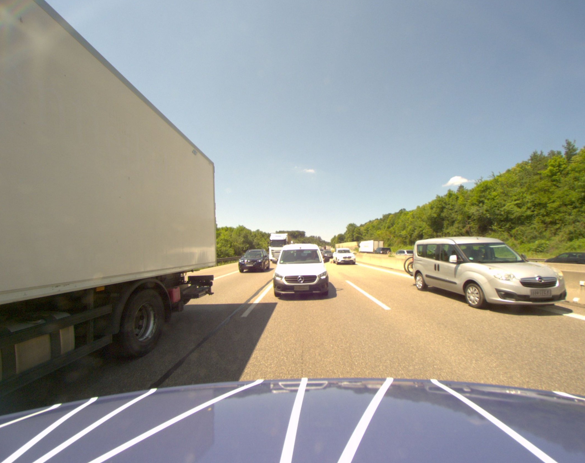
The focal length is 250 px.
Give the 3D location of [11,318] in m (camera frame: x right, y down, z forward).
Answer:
(-2.31, 0.73, 2.15)

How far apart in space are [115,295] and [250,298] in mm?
5815

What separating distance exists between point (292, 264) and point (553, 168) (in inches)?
1998

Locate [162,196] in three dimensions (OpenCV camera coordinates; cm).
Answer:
(-221, -57, 451)

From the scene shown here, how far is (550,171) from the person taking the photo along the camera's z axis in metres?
38.6

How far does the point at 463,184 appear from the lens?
72.6m

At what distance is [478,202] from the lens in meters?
49.8

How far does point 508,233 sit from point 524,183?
9574 millimetres

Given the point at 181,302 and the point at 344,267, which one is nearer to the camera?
the point at 181,302

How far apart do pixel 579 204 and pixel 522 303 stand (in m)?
44.7

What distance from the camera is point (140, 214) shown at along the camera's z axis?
3.92 metres

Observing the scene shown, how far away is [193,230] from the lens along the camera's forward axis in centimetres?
563

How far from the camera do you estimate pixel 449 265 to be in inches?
257

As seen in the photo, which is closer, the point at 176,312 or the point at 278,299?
the point at 176,312

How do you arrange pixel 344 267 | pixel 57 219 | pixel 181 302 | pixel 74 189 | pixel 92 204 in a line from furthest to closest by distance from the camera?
pixel 344 267 > pixel 181 302 > pixel 92 204 > pixel 74 189 > pixel 57 219

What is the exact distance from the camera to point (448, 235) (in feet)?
210

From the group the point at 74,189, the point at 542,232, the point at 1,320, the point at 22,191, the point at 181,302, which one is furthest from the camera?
the point at 542,232

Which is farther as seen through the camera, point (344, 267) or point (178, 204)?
point (344, 267)

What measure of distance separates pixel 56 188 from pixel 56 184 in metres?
0.03

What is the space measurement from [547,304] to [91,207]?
8.15 metres

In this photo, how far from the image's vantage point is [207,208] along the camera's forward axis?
659 cm

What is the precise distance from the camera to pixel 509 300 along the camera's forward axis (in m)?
5.08

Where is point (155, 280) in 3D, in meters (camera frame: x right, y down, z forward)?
(-2.20, 0.80, 4.14)
